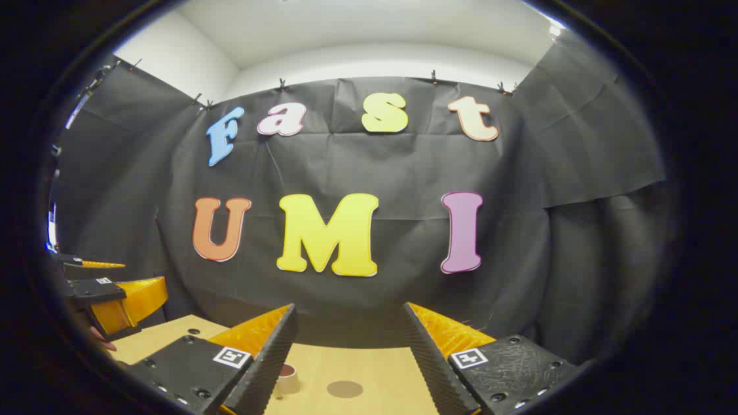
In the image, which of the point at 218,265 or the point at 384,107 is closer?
the point at 218,265

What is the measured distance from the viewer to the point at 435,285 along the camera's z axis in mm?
630

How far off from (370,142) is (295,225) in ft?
1.523

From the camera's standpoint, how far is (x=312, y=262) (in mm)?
665

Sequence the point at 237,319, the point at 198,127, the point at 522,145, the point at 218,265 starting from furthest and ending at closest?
1. the point at 198,127
2. the point at 522,145
3. the point at 218,265
4. the point at 237,319

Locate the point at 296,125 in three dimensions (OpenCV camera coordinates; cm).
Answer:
(-31.1, -41.3, 81.6)

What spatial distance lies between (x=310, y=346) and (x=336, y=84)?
4.298 ft

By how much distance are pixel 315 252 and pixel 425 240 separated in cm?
37.0

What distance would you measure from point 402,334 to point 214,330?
2.362 ft

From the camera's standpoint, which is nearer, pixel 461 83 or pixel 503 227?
pixel 503 227

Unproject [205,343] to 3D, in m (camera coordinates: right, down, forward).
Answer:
(-0.075, 0.072, 0.054)

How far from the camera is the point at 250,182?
762 millimetres

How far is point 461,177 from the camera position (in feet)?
2.376

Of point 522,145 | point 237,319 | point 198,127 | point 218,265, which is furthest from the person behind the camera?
point 198,127

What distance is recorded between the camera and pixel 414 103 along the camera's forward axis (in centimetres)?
85.3

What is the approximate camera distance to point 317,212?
2.350 ft

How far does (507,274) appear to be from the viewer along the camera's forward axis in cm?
62.5

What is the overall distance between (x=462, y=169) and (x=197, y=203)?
116.1 centimetres

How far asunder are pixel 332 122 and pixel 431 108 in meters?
0.460

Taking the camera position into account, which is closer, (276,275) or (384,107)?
(276,275)

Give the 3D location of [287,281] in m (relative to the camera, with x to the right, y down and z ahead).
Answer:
(-0.275, 0.286, 0.638)

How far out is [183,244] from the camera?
66.2 cm

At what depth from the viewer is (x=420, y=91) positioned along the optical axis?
0.874m
